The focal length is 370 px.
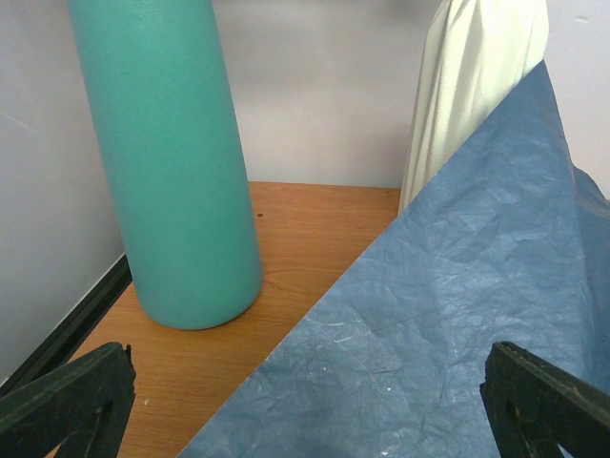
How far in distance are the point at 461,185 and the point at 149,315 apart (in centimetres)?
23.0

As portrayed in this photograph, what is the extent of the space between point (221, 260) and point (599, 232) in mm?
245

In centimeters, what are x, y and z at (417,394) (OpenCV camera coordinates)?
(5.0, 7.0, 15.8)

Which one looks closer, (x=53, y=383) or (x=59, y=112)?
(x=53, y=383)

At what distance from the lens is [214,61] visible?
0.20m

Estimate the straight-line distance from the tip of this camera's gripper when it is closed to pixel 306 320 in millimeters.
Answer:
67

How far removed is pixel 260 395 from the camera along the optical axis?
0.15 meters

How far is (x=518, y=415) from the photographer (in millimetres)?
80

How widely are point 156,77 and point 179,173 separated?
51 mm

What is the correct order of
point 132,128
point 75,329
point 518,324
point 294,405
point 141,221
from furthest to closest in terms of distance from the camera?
1. point 75,329
2. point 141,221
3. point 132,128
4. point 518,324
5. point 294,405

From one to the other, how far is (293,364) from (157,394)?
0.12m

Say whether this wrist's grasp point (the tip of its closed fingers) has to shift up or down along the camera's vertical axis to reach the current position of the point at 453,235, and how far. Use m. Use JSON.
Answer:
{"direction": "up", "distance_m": 0.032}

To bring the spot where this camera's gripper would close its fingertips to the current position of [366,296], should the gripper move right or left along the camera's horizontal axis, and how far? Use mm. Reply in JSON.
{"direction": "right", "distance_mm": 28}

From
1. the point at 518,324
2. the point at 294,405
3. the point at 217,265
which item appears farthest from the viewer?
the point at 217,265

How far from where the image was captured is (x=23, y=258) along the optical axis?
0.994ft

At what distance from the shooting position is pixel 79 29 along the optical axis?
17.7 centimetres

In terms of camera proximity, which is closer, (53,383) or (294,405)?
(53,383)

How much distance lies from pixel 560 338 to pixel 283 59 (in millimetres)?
382

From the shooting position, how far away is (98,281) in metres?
0.40

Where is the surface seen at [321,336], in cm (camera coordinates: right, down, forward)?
(0.9, 4.6, 16.1)

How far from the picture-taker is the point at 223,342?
0.874 ft

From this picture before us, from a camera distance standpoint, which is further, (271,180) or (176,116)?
(271,180)

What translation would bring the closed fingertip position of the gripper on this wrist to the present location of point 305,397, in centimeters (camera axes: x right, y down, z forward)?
(0.0, 3.3, 5.6)

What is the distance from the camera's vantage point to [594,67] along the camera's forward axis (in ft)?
1.29

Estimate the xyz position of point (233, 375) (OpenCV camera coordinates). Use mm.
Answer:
(-44, 94, 242)

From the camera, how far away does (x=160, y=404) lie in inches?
8.86

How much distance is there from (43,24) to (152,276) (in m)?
0.24
